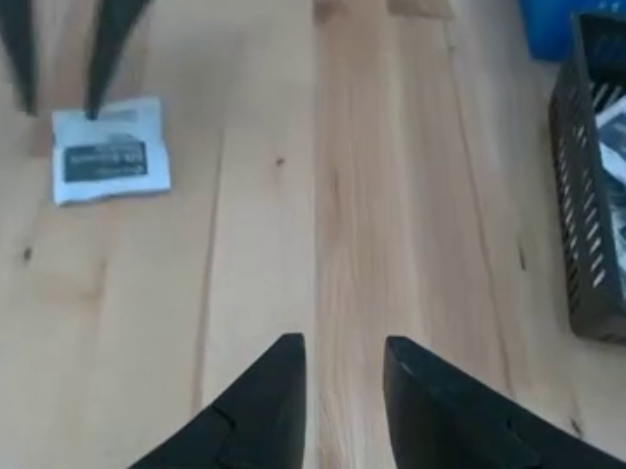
Taking depth into account, what's the distance between the lone white packet at (110,152) and the spot at (227,33), in cm? Roughly is fine. 10
What is the distance between the camera and the lone white packet at (110,152), in cm? Roughly is fine. 26
How far is the spot at (443,448) located from the spot at (156,258), in cm? Roughly is fine. 18
Tell which is farther away: the spot at (443,448) or the spot at (77,347). spot at (77,347)
What's the range from the camera to the spot at (68,288), in cm? Roughly is fine. 22
